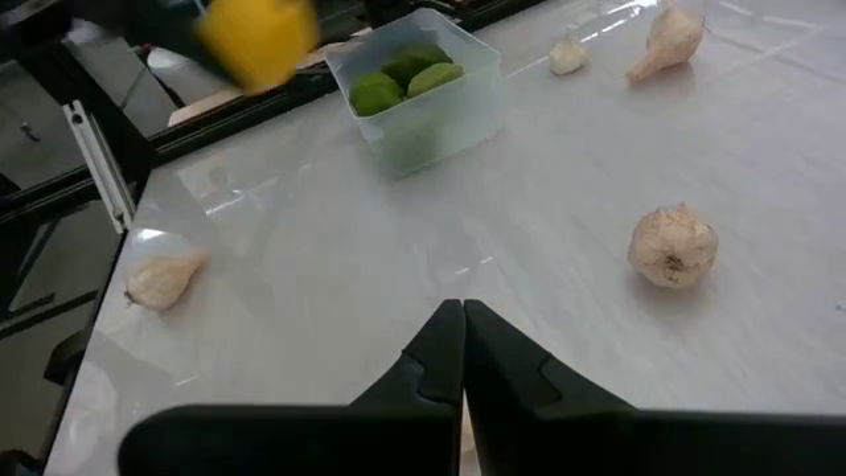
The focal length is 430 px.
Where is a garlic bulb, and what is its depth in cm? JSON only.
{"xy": [674, 239], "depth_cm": 20.9}
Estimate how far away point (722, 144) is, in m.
0.295
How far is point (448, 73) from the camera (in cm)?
39.8
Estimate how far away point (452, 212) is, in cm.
32.3
